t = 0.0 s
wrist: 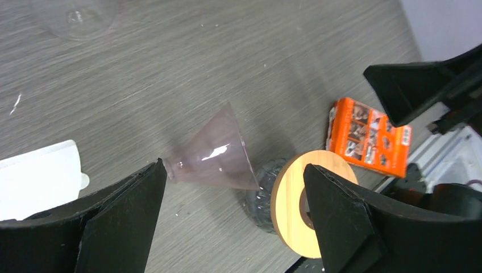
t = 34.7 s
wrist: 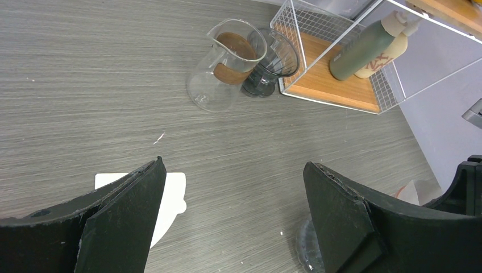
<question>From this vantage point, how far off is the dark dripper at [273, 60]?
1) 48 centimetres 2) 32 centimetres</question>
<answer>1</answer>
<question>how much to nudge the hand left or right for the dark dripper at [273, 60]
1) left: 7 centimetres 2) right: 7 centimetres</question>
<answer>2</answer>
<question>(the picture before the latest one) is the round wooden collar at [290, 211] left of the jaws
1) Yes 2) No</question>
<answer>2</answer>
